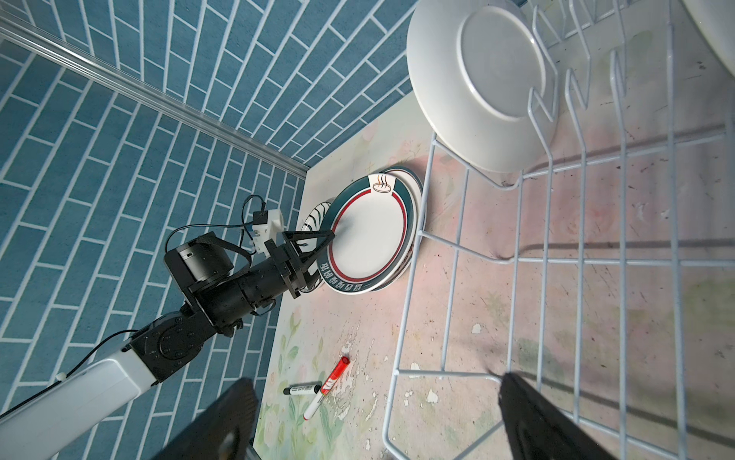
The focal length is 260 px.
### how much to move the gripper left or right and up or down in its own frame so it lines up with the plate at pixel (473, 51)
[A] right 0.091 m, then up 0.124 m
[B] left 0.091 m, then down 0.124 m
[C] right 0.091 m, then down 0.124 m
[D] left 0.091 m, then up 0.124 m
A

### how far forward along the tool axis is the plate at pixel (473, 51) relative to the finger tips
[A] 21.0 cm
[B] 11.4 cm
A

